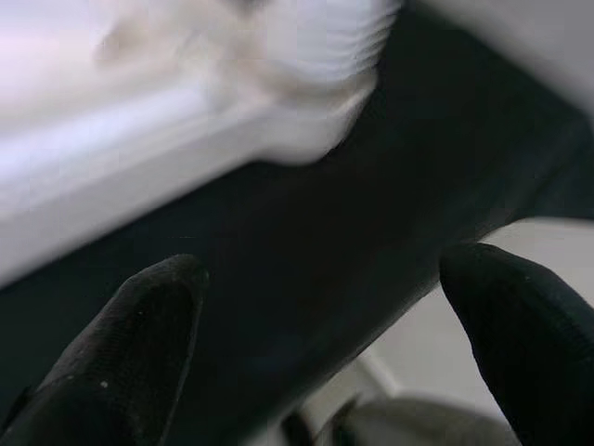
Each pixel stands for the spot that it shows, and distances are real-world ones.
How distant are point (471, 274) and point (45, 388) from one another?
85mm

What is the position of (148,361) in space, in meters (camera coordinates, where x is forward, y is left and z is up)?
(0.068, 0.027, -0.025)

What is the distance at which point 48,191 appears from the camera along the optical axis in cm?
15.8

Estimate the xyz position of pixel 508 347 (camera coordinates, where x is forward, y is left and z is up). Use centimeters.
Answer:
(7.5, -4.1, -2.5)

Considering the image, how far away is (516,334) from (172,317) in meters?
0.069

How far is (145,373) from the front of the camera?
2.60 inches

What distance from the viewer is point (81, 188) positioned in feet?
0.541

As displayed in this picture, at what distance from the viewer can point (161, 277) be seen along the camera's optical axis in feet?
0.264

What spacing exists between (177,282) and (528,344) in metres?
0.070

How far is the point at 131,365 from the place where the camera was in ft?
0.207

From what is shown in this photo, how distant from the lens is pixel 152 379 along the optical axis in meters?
0.068

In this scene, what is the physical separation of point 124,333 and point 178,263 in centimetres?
2.7

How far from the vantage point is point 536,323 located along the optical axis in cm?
6.8

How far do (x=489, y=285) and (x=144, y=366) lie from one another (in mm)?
70

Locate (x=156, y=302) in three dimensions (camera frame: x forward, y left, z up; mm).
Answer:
(74, 28, -16)

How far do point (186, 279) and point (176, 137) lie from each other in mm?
123

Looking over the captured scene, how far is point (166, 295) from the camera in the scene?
0.077m

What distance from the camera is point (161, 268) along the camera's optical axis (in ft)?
0.281
